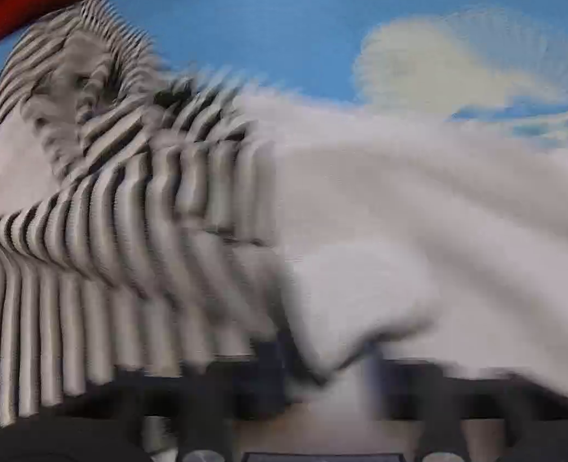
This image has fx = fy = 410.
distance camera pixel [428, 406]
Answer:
7.7 centimeters
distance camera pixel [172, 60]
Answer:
30.8 centimeters
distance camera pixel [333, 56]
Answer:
28.2 centimeters
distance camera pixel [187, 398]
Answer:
8.3 centimeters
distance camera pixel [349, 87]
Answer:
25.8 centimeters
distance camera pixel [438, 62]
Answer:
26.8 centimeters
